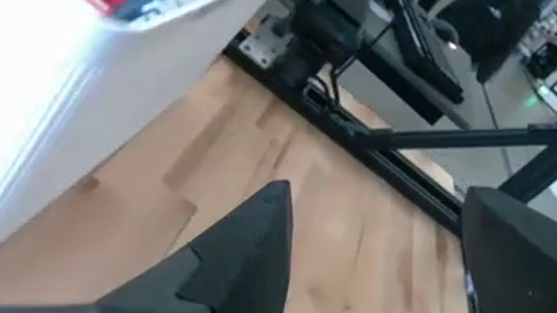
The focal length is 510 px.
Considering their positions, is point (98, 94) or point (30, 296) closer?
point (98, 94)

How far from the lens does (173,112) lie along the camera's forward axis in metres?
0.57

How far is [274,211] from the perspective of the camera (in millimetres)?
90

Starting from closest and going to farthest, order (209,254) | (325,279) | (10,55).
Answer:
(209,254) < (10,55) < (325,279)

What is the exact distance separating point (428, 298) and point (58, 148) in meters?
0.49

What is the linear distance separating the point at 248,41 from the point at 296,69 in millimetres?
80

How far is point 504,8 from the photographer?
2.63 m

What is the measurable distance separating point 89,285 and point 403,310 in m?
0.35

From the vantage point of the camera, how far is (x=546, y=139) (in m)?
0.66

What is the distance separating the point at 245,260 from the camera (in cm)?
7.2

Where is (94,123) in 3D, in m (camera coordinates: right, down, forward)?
(-0.108, -0.020, 0.309)

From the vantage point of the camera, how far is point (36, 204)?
14.33 inches

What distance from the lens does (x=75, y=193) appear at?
0.43 m

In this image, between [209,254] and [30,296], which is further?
[30,296]

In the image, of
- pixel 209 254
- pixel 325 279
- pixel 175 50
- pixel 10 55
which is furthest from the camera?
pixel 325 279

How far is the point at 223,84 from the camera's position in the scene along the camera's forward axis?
0.67 metres

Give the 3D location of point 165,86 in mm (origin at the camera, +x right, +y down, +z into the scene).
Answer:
(-90, -57, 415)

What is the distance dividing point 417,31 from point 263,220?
103.2cm

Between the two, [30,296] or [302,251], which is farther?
[302,251]

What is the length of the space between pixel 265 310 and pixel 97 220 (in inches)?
14.69

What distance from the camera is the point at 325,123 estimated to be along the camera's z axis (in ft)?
2.42

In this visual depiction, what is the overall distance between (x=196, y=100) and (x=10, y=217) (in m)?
0.31

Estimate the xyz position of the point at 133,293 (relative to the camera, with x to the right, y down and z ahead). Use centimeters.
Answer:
(-1.7, 1.7, 6.5)
